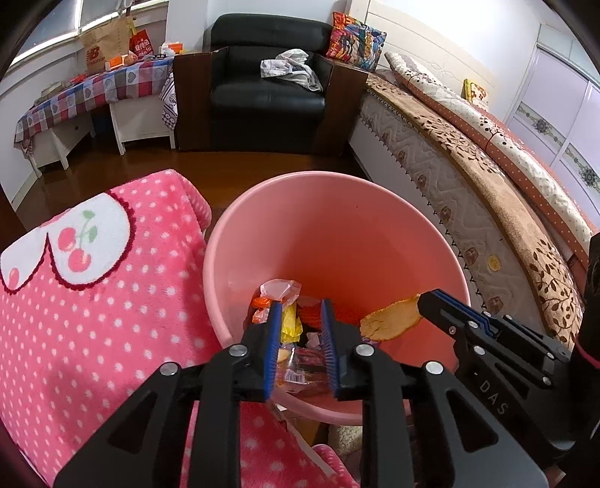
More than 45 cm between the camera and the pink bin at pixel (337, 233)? No.
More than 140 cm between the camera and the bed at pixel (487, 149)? No.
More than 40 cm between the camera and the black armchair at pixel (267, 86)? Yes.
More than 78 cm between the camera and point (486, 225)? No.
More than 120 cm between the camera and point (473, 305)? No.
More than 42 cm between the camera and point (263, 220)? No.
